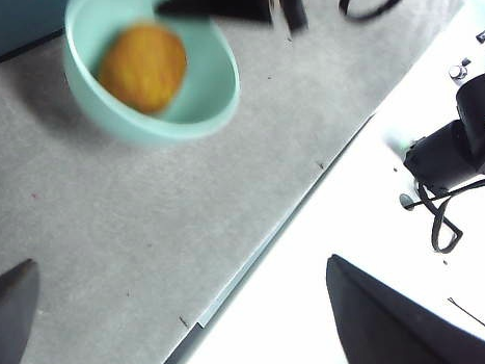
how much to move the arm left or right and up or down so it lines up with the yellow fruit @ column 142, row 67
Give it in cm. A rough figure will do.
Left by 3 cm, then up by 1 cm.
